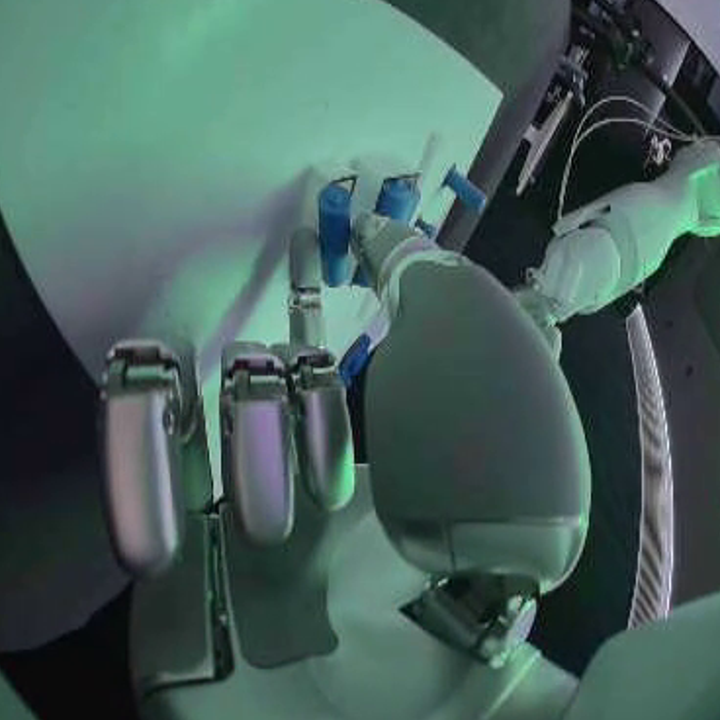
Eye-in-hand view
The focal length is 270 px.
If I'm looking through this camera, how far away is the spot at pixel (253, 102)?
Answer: 6.6 cm
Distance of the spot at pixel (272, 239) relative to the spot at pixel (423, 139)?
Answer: 12.8 cm
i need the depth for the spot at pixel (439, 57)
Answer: 11.3 cm
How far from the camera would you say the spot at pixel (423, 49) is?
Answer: 10.1 cm
